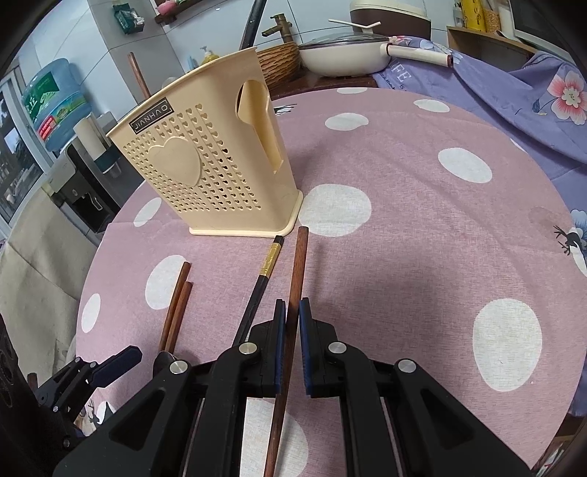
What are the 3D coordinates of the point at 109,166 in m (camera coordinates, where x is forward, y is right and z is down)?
(0.561, -0.655, -0.289)

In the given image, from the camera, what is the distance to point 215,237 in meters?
0.23

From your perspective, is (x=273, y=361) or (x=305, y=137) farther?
(x=305, y=137)

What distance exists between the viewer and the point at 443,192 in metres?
0.18

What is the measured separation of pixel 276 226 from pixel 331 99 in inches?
14.21

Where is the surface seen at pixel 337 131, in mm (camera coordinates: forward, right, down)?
(296, 65, -169)

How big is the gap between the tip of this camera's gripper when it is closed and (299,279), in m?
0.02

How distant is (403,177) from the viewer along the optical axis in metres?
0.20

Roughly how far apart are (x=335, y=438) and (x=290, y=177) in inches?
8.27

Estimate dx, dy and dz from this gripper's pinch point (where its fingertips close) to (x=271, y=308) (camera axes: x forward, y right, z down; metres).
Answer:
(0.037, -0.018, 0.010)

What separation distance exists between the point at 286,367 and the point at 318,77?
2.471ft

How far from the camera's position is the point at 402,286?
0.14 meters

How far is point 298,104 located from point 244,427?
533 mm

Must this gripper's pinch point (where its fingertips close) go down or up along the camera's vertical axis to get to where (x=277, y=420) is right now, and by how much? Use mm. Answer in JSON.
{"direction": "down", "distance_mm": 62}

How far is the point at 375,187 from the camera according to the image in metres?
0.21

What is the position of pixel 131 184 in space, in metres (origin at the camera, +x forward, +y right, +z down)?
(0.742, -0.677, -0.262)

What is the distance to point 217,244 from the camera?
0.738 feet

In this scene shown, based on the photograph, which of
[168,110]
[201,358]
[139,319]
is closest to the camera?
[168,110]

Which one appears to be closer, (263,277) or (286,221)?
(263,277)

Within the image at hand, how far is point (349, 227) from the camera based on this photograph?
189 millimetres

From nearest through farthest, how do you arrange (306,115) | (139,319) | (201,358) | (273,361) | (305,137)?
(273,361) < (201,358) < (139,319) < (305,137) < (306,115)

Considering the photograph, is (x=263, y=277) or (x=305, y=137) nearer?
(x=263, y=277)

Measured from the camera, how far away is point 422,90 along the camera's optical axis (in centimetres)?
40.5

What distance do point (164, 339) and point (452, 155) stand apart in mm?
367

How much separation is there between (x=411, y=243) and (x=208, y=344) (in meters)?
0.18

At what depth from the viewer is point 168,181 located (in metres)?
0.18

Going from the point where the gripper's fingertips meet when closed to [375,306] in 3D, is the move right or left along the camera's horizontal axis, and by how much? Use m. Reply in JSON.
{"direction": "right", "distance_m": 0.055}
